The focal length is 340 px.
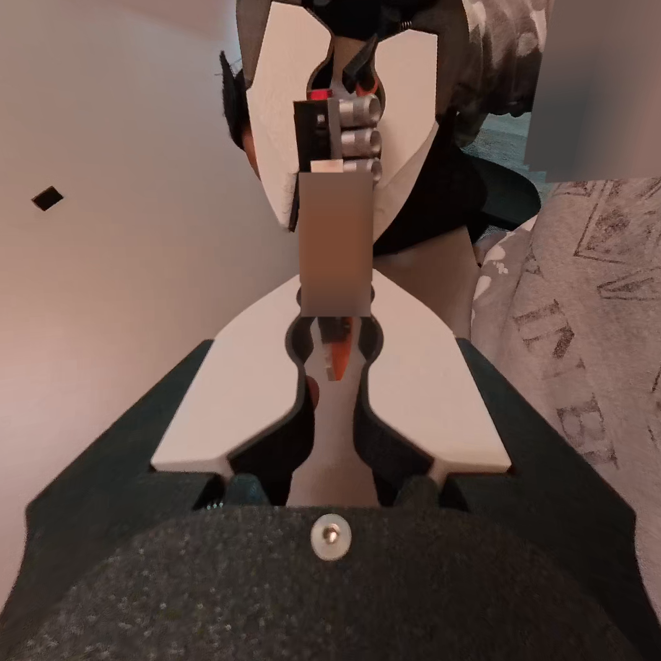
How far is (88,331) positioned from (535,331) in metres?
0.27

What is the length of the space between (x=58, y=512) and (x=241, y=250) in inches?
8.39

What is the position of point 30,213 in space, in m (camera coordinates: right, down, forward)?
(-0.201, -0.079, 0.225)

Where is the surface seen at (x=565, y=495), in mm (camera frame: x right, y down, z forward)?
(41, 28, 60)

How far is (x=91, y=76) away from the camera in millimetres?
280

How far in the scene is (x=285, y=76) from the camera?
123 mm

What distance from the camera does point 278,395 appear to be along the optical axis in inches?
3.05

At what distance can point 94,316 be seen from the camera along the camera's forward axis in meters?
0.21

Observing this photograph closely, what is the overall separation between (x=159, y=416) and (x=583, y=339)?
20.6cm

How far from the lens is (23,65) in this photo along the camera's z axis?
269mm

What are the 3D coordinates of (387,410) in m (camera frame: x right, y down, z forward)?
(0.012, 0.017, 0.075)

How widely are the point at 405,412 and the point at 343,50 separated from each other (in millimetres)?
167

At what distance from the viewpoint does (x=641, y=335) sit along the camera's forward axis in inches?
6.15

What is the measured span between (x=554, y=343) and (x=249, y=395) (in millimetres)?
192

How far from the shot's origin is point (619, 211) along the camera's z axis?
17.2 cm

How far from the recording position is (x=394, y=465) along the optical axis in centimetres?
7.2

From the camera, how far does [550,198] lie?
214 millimetres

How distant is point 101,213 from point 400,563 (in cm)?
27.9
